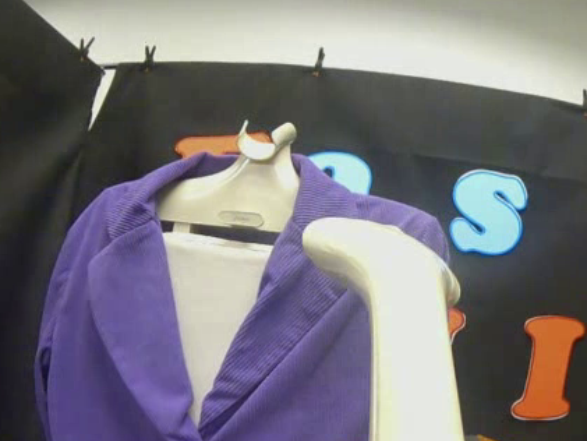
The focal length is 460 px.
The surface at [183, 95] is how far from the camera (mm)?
About 1390 millimeters
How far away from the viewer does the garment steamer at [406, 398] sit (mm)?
About 119 millimeters
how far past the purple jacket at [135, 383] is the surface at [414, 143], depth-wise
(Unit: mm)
About 808 millimeters
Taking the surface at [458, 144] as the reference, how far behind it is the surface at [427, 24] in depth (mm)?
About 693 millimeters
